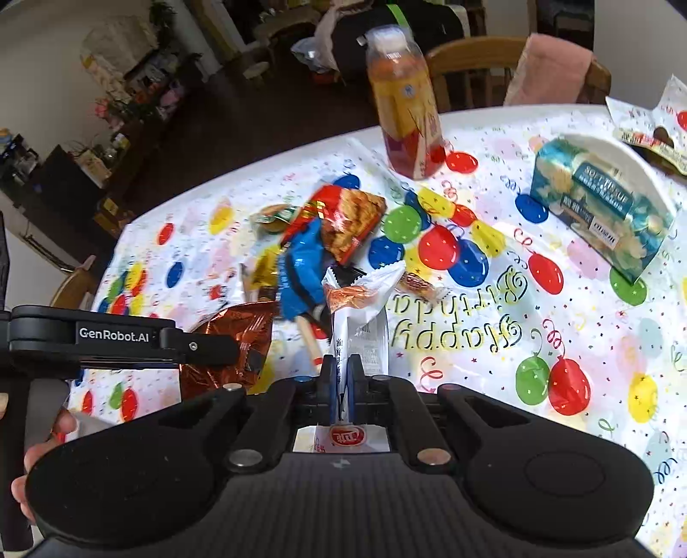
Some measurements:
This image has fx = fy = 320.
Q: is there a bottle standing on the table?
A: yes, there is
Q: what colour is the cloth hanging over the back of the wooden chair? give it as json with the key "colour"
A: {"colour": "pink"}
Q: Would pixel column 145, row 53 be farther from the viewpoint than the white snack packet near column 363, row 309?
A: Yes
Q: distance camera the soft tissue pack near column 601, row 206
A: Around 21.5 cm
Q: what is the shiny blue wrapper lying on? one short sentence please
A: it's lying on the table covered with a balloon-print tablecloth.
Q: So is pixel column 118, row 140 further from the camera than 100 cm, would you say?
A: Yes
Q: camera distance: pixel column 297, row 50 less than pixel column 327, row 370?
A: No
